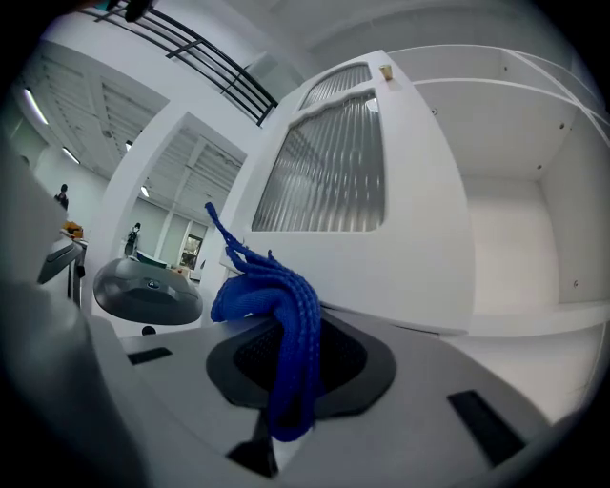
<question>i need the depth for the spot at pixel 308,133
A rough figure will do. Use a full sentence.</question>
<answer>Measured from the camera, the spot at pixel 308,133 is 8 in away.</answer>
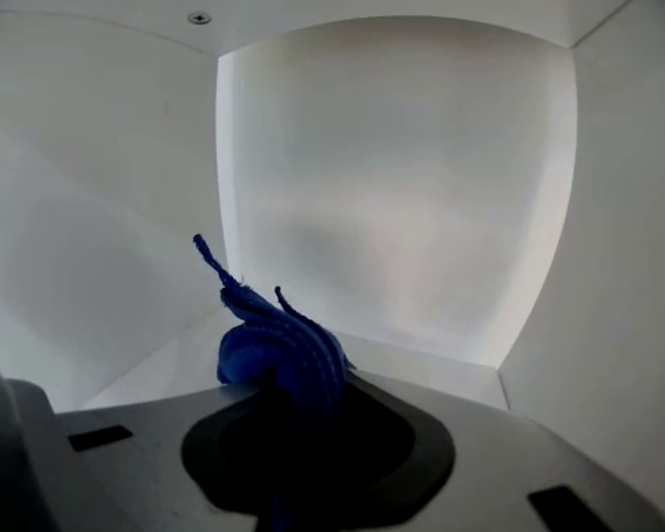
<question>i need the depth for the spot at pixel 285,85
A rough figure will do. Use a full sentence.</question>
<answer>Measured from the camera, the spot at pixel 285,85 is 5 in away.</answer>
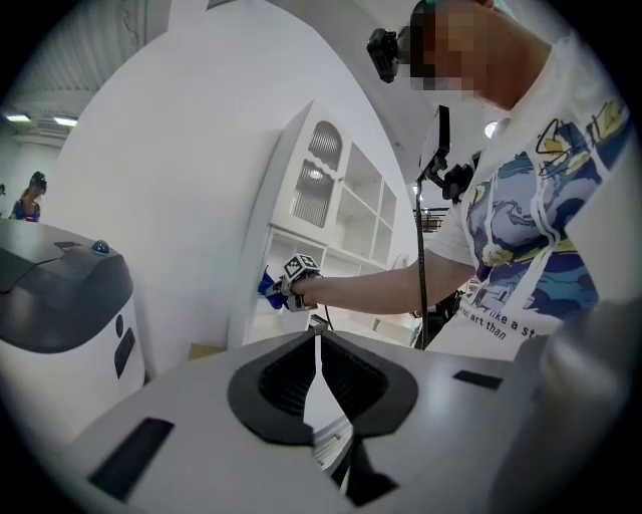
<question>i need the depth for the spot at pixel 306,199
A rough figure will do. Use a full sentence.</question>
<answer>Measured from the camera, the spot at pixel 306,199 is 23 in away.</answer>
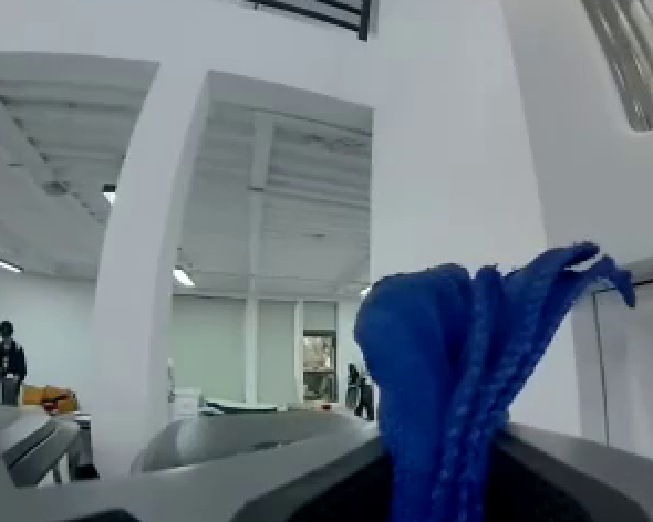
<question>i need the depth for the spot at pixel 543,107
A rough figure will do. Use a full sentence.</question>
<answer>Measured from the camera, the spot at pixel 543,107 is 6 in away.</answer>
